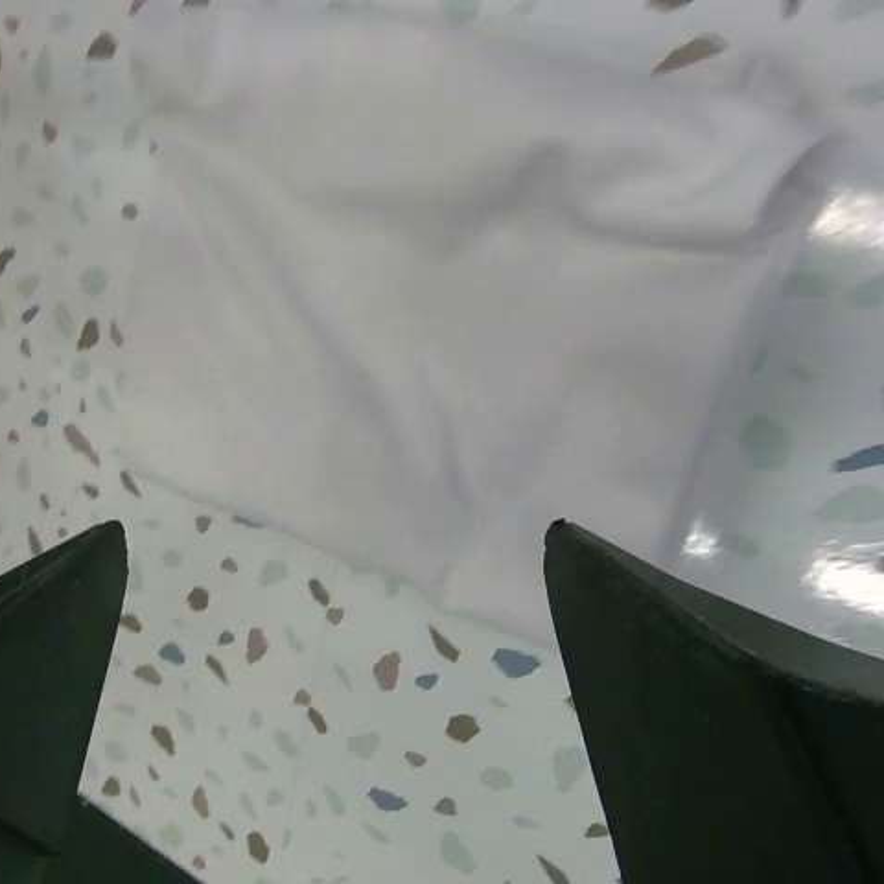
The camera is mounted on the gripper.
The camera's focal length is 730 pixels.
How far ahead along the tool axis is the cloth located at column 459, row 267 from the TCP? 14.2 centimeters
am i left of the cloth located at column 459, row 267 yes
